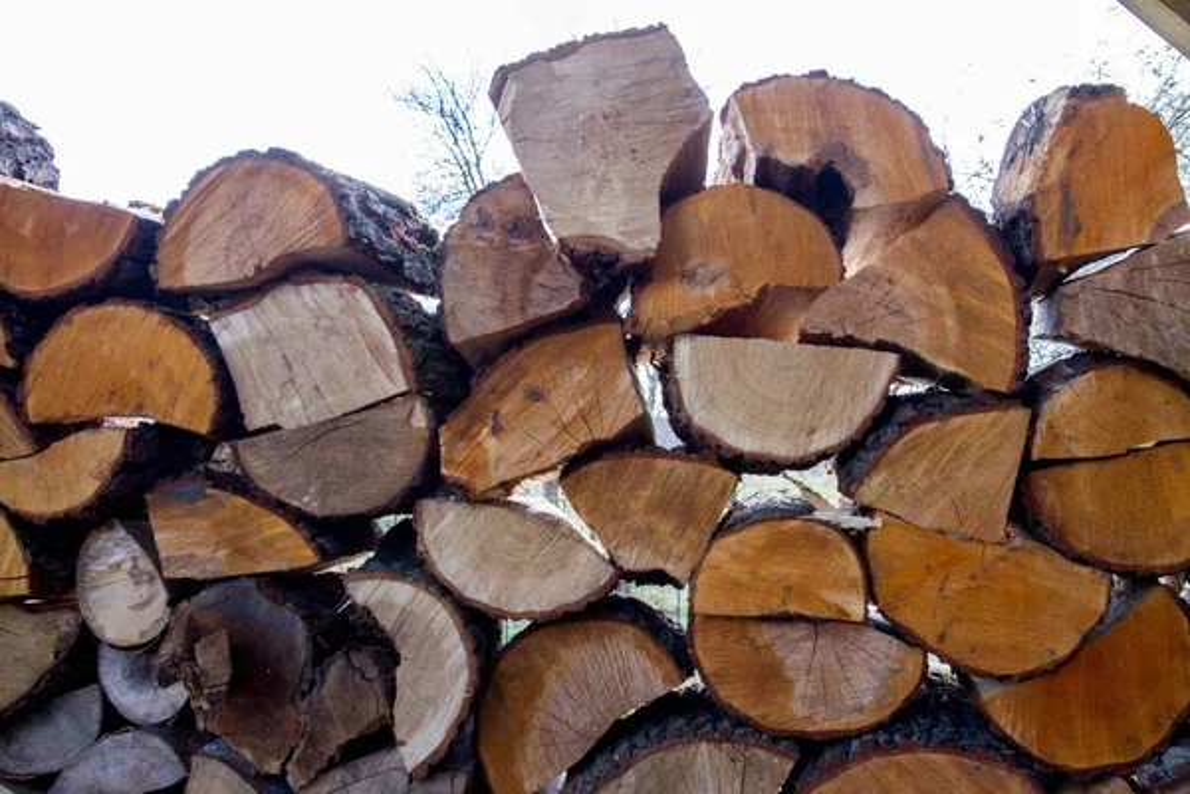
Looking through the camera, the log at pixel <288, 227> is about 97.7cm away.
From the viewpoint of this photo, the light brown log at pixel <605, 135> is 91.3cm away.
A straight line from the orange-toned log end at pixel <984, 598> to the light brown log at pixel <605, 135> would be 63.9cm long.
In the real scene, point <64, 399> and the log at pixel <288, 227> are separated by 36.7cm, point to point.
